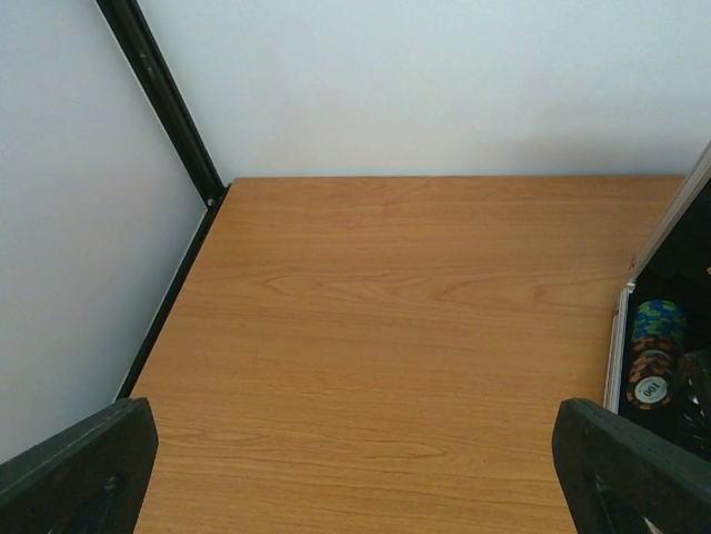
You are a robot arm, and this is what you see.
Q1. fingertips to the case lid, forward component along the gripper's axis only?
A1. roughly 21 cm

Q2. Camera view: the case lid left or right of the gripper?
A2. right

